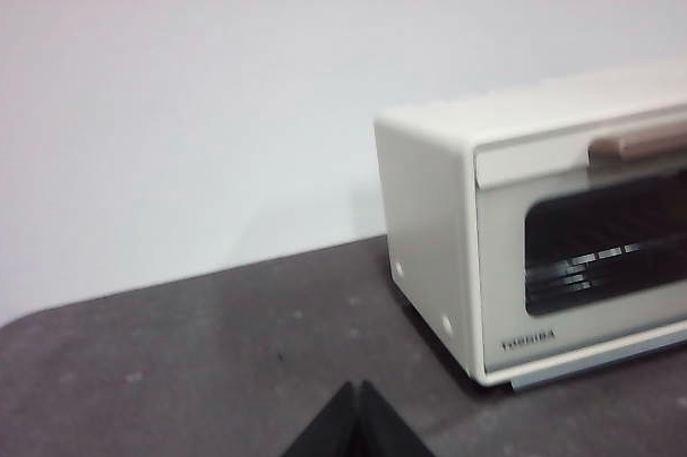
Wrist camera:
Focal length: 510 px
If the end effector travels 40 centimetres straight along where it's pointed, does it stop short of the handle? no
State the up/down offset of the handle from the gripper's pointing line in the gripper's own frame. In cm, please. 3.6 up
Which direction, left or right, aligns the end effector with the handle? right
